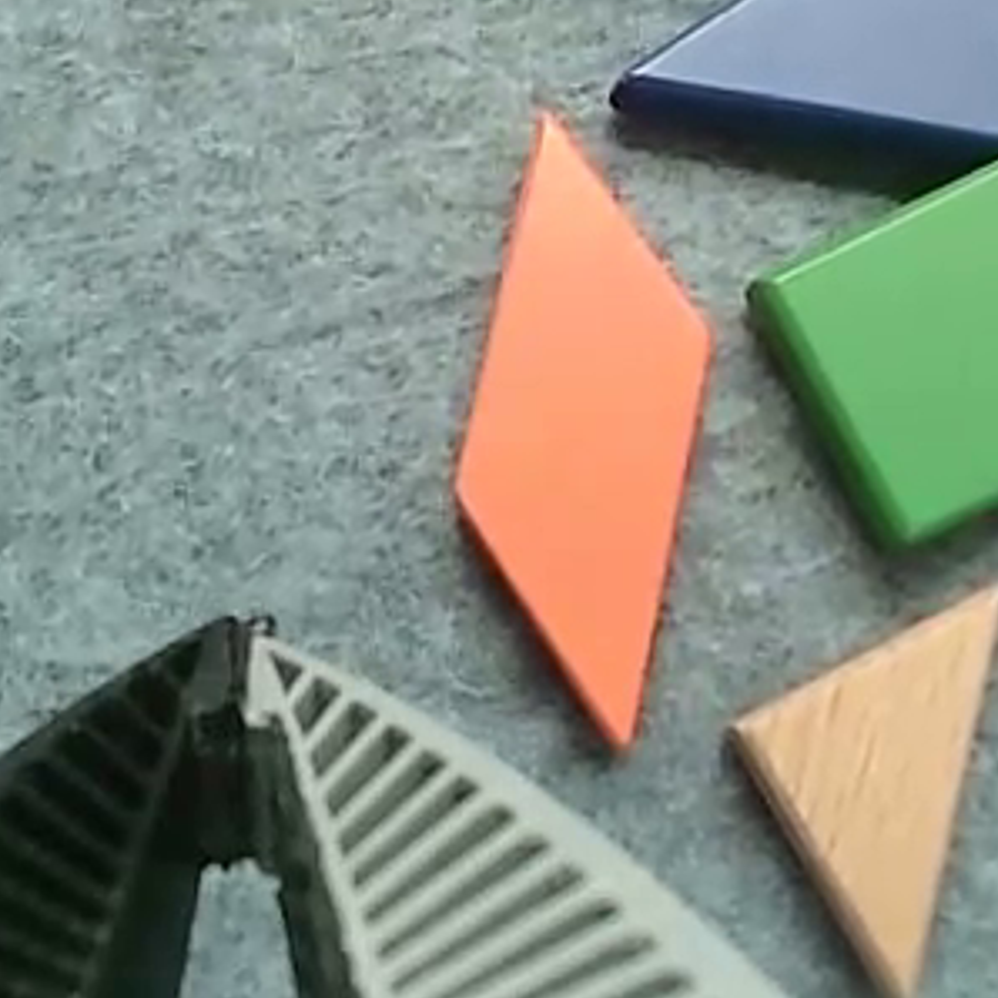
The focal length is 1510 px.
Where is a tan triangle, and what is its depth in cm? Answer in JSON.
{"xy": [859, 758], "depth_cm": 16.5}
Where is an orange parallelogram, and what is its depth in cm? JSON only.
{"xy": [591, 376], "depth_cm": 17.4}
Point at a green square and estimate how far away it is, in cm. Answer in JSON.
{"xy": [966, 360], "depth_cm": 17.2}
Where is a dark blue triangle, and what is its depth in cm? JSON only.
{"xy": [882, 41], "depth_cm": 18.0}
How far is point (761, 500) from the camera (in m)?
0.18
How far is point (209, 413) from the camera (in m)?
0.19
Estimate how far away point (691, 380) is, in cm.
17.3
